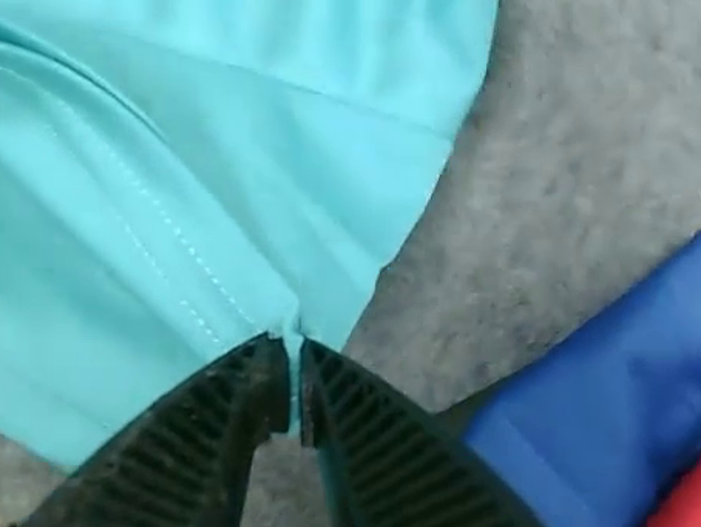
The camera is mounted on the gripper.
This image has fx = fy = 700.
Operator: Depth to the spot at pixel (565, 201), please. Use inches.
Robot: 9.2in
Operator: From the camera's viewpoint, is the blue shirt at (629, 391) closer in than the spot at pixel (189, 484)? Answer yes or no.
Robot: No
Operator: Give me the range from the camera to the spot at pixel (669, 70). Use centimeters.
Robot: 24.1cm
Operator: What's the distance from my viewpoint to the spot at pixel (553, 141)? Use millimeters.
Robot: 231mm
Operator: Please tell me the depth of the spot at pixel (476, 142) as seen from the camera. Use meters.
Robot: 0.223m
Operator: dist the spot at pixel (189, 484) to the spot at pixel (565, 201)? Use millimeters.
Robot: 177mm
